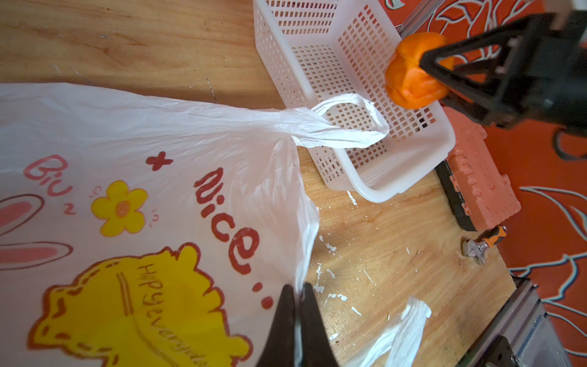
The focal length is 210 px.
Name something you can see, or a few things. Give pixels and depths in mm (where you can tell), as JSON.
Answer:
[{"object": "bag", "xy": [158, 133]}, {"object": "orange", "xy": [412, 76], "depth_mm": 226}]

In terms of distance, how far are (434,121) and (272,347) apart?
1.403 feet

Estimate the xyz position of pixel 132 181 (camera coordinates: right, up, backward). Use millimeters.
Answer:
(-191, -4, -239)

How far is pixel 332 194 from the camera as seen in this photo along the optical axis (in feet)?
1.114

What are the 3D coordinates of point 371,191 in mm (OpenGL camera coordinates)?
(87, -15, -240)

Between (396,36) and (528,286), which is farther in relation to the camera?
(528,286)

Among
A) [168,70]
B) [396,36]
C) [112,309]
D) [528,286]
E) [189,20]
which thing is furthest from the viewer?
[528,286]

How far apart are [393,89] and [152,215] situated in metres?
0.314

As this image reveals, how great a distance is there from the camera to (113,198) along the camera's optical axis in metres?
0.229

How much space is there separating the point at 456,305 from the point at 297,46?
1.806 ft

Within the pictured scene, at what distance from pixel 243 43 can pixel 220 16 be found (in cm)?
5.7

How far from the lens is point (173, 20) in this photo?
1.034 ft

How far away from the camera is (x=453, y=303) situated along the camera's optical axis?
1.245ft

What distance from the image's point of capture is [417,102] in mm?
239

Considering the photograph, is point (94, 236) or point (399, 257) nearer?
point (94, 236)

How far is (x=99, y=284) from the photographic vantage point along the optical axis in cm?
20.3

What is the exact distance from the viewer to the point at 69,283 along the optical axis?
0.195 meters

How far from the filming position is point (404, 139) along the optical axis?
0.410m
